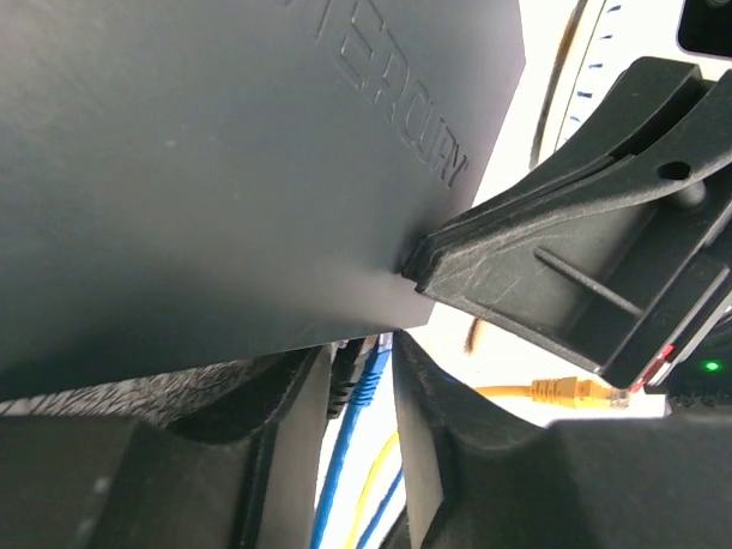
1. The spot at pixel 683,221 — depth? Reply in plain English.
It's roughly 0.145 m from the lens.
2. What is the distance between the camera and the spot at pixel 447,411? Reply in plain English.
0.081 m or so.
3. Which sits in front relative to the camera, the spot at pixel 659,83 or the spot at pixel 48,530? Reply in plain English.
The spot at pixel 48,530 is the nearer one.
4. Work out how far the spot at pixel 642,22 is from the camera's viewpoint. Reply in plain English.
Somewhere near 0.553 m.
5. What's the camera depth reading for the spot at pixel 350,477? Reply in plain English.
Maybe 0.252 m.
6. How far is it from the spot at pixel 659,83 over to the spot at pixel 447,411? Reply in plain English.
Roughly 0.140 m.
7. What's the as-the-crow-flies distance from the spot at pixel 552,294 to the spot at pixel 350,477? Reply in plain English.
Around 0.163 m, point to point.
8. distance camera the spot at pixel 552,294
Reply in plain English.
I'd estimate 0.145 m.
